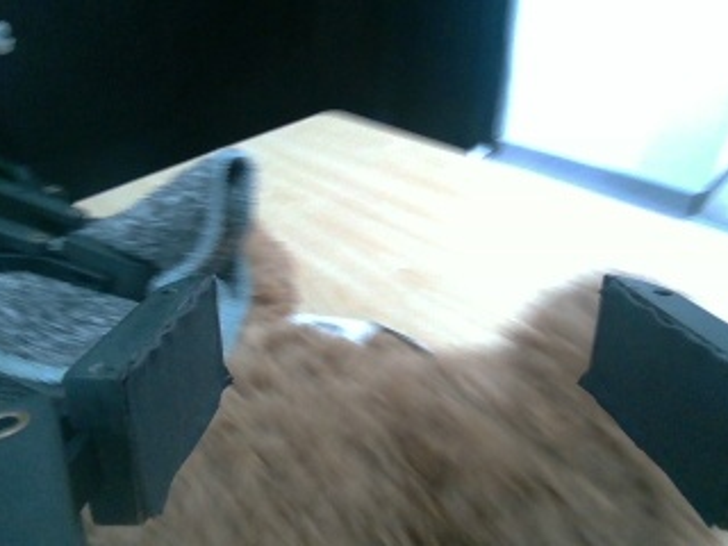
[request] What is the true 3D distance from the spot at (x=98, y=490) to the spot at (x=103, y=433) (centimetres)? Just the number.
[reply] 0.9
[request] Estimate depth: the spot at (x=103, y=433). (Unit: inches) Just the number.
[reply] 2.4
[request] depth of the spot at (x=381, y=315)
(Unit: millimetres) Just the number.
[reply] 345
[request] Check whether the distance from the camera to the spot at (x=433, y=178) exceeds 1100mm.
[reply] no
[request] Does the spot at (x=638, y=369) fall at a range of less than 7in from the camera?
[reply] yes
